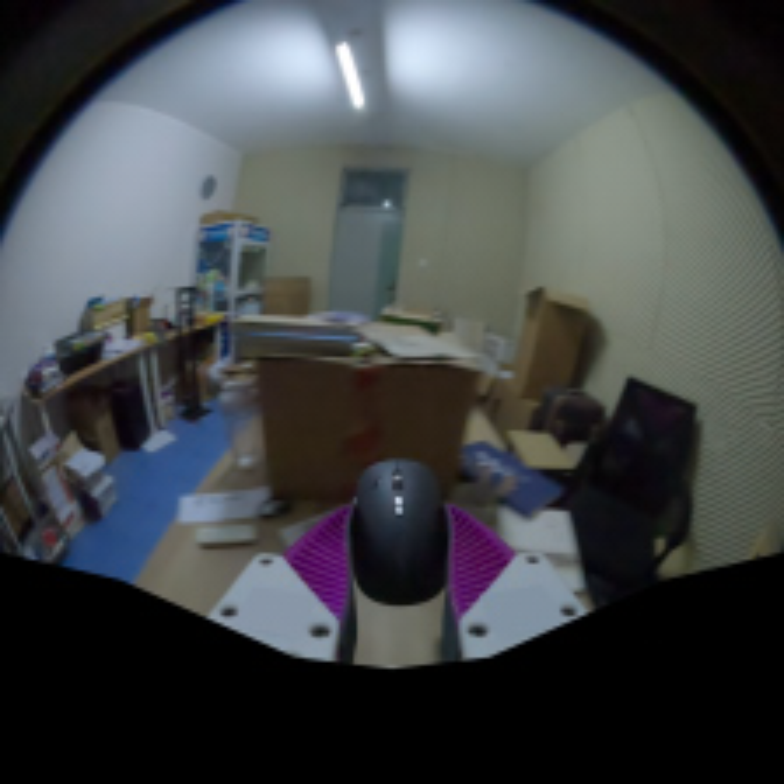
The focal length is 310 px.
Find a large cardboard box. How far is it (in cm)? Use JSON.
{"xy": [323, 421], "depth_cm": 54.0}
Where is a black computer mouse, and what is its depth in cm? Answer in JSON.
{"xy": [397, 519], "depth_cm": 13.2}
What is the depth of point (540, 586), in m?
0.076
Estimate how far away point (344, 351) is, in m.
0.550
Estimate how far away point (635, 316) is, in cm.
138.7
